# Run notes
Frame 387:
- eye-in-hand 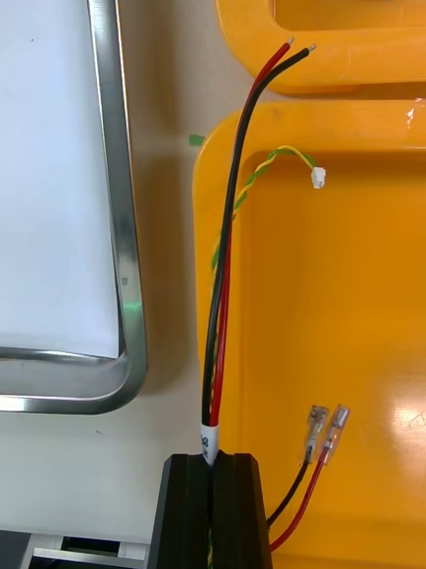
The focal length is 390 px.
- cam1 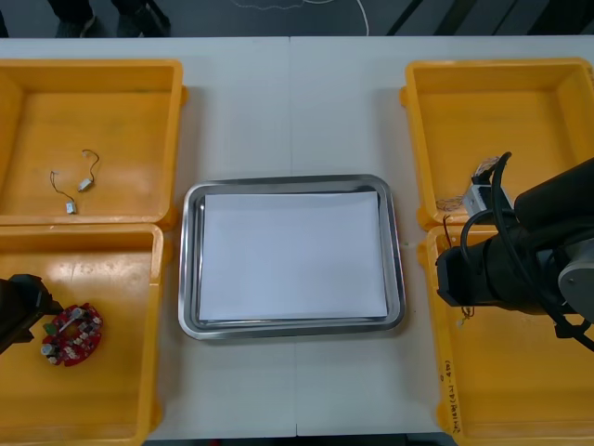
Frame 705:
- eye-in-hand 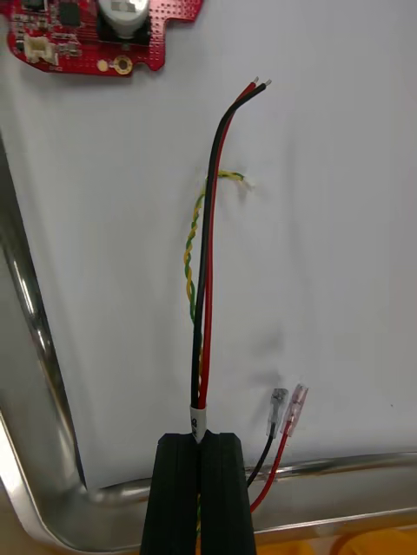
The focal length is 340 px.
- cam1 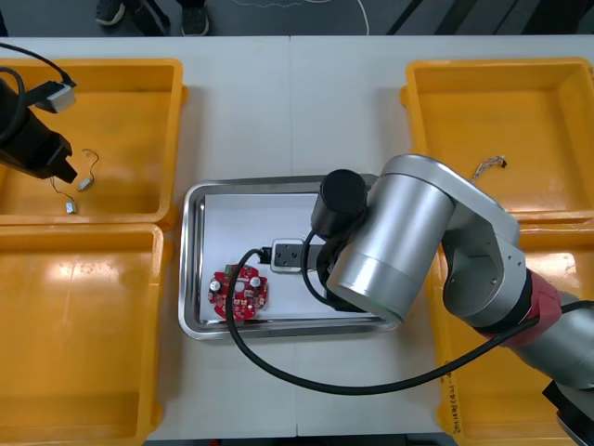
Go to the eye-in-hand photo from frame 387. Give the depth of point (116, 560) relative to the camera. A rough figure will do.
Around 54cm
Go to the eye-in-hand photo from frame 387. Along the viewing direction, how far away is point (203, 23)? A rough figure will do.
Around 17cm
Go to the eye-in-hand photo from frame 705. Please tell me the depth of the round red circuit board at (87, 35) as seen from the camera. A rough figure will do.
Around 11cm
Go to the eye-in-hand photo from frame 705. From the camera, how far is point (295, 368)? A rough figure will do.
Around 17cm
